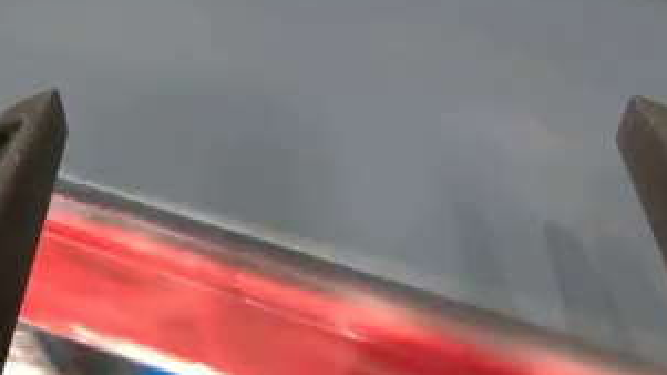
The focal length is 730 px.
[request] does the point at [455, 96] exceed 20 cm in distance from the camera
Answer yes or no.
[reply] yes
[request] the camera and the point at [173, 140] more than 60 cm apart? Answer yes or no.
[reply] no
[request] The point at [581, 74] is how far from the camera?
[reply] 26.0 cm
[request] What distance is the point at [331, 207] from the camera at?
[reply] 22.2 cm
[request] i need the depth for the point at [114, 49]
[reply] 24.7 cm
[request] What's the range from the camera to the point at [140, 109]?
[reply] 23.5 cm
[request] What distance separates the point at [209, 1] from the camera?
[reply] 26.6 cm
